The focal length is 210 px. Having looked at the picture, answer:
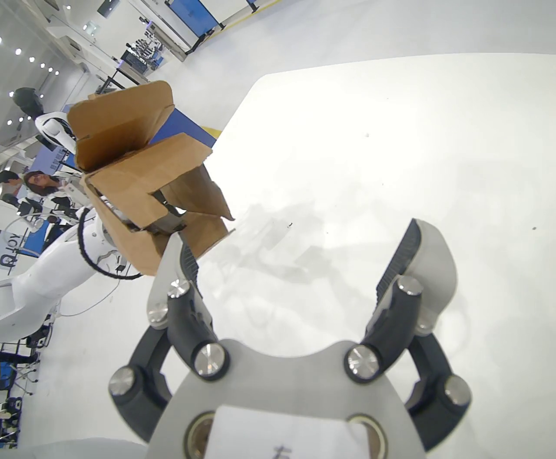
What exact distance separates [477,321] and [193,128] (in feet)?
5.25

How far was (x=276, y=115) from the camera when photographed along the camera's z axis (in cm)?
55.1

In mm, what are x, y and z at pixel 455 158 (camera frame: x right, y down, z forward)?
(225, -85, 274)

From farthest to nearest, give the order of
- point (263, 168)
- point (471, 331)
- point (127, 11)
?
point (127, 11) > point (263, 168) > point (471, 331)

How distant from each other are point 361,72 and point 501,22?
1405mm

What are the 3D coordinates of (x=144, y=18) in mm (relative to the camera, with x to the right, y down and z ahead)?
(-3114, -4433, 4078)

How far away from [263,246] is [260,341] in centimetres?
16.1

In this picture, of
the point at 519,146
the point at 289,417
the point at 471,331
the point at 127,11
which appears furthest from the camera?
the point at 127,11

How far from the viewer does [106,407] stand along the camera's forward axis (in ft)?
5.63

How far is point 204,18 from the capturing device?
13.974 ft

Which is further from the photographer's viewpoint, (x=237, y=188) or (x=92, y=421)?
(x=92, y=421)

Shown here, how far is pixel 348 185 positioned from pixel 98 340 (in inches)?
128.42

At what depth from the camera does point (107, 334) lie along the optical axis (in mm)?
2154

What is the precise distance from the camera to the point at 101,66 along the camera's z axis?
454.6 cm

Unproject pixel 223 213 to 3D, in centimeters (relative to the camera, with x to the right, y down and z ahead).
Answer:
(-5.9, -0.8, 20.0)

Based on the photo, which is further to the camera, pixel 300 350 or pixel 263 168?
pixel 263 168

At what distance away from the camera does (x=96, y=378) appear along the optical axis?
1.97m

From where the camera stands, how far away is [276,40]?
2.54 meters

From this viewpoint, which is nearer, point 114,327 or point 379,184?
point 379,184

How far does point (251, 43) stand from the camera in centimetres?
303.3

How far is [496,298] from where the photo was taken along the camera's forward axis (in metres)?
0.20

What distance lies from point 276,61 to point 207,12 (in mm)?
3639

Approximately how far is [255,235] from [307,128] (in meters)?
0.26
